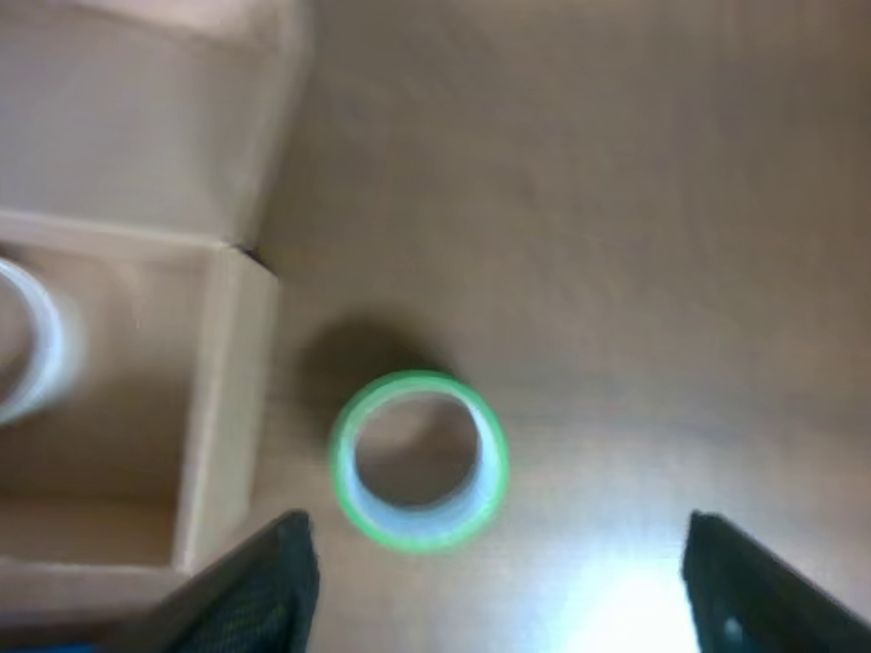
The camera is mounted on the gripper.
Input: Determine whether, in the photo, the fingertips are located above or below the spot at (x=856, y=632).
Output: In the photo, the fingertips are above the spot at (x=856, y=632).
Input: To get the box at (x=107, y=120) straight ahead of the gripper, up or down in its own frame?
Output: In gripper coordinates, pointing straight at the box at (x=107, y=120) requires the gripper to move up.
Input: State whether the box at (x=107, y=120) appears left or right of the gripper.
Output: Left.
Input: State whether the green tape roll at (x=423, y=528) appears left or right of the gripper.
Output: Left.
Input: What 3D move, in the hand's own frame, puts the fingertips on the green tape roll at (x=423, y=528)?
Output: It's 4.6 cm left, 16.7 cm down and 17.7 cm forward in the gripper's frame.
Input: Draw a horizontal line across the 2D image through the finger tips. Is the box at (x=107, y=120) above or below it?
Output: The box at (x=107, y=120) appears above the finger tips in the 2D image.
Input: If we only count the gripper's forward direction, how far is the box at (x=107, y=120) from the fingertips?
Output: Around 18.7 cm forward.
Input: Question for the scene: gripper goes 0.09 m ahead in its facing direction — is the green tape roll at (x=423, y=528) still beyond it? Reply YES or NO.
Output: YES.
